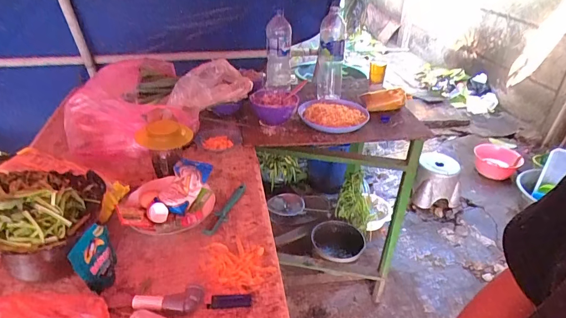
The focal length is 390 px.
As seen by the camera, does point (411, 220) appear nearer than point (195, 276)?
No

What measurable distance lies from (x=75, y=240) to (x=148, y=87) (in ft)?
1.764

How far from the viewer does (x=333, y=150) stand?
4.200ft

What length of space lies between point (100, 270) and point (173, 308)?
0.468 ft

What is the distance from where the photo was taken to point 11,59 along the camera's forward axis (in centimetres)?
173.2

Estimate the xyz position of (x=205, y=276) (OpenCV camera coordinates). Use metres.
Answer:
(-0.140, 0.212, 0.692)

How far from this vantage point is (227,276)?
68.9cm

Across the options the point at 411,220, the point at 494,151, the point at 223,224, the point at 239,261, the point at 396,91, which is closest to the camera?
the point at 239,261

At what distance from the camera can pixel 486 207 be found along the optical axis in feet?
7.041

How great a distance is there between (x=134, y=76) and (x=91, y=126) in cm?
20.2

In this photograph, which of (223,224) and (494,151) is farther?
(494,151)

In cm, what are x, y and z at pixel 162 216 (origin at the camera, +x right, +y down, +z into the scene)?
(-24.8, 11.8, 79.2)

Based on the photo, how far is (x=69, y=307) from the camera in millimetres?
569

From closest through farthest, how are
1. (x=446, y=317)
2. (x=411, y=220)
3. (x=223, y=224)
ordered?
(x=223, y=224) < (x=446, y=317) < (x=411, y=220)

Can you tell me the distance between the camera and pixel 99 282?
0.648 metres

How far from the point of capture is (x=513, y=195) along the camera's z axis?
222.6cm

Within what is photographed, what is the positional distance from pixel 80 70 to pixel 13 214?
139.5 cm

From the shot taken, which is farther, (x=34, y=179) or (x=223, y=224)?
(x=223, y=224)

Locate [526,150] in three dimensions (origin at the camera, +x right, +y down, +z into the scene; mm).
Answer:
(1589, -52, 2513)

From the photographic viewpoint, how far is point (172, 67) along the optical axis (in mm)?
1111

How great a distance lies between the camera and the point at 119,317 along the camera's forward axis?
62.8cm

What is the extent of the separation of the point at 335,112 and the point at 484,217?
1.369 meters

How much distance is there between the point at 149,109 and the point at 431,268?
1.454 metres
